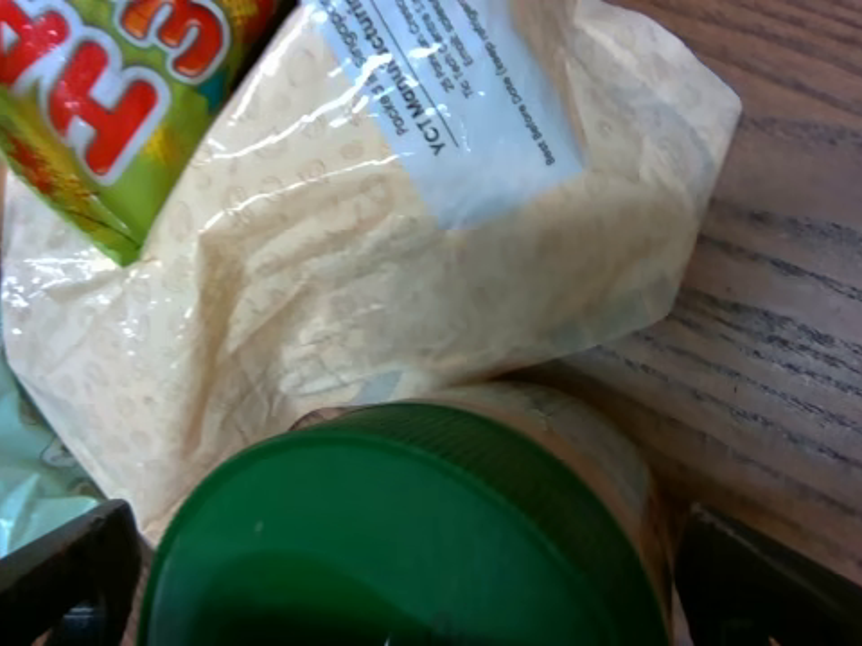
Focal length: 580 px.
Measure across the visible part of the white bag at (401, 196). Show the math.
Real span ≈ 17.7 cm
Edges: (12, 365), (701, 66)
Span in pixels = √((701 − 12)² + (365 − 66)²) = 751 px
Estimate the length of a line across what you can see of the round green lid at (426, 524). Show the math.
Real span ≈ 5.8 cm
Edges: (171, 524), (616, 524)
Span in pixels = 616 − 171 = 445 px
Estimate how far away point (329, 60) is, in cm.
10.2
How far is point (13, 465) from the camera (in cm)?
16.0
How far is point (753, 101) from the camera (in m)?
0.125
